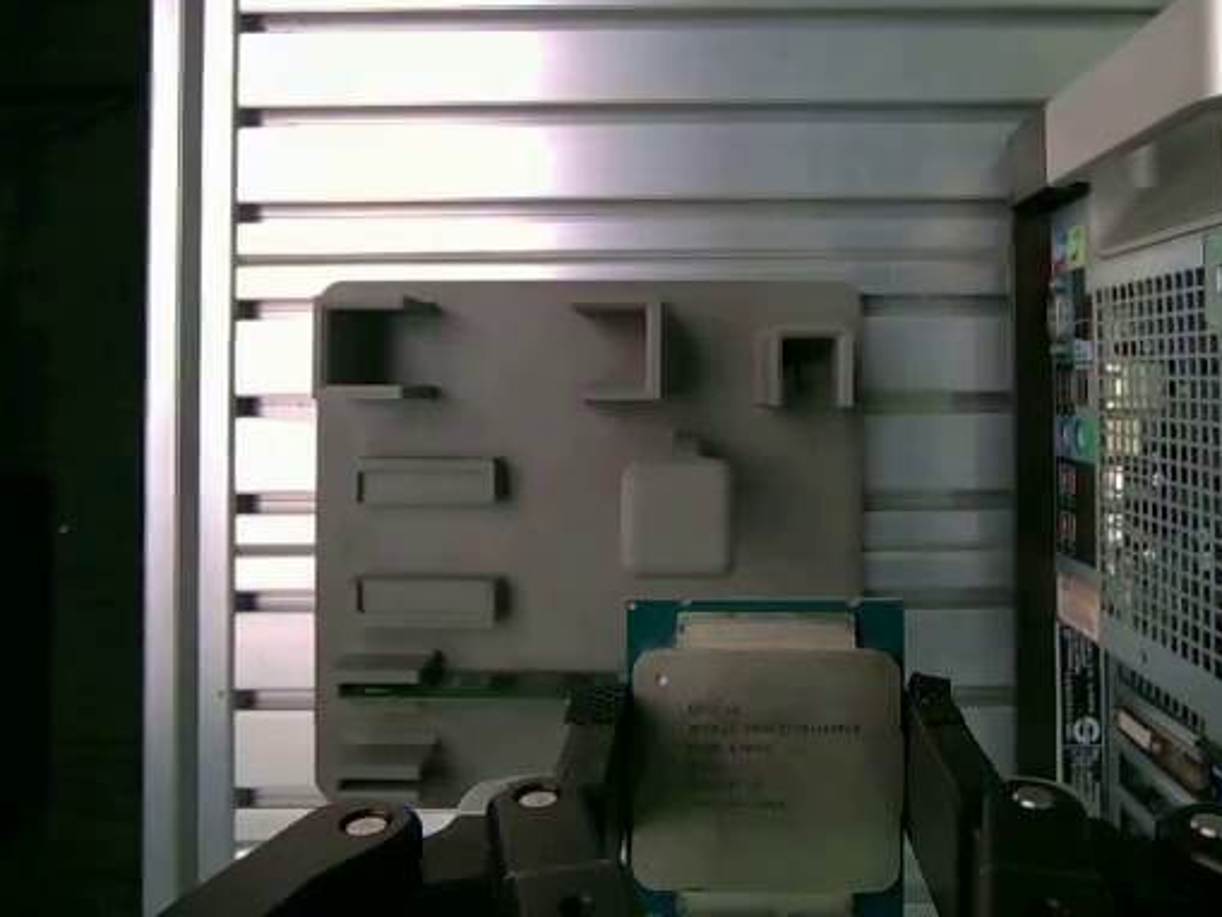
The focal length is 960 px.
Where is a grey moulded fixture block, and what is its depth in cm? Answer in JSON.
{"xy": [803, 358], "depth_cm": 36.9}
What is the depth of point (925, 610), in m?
0.385
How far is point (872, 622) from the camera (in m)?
0.164
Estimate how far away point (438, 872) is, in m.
0.104
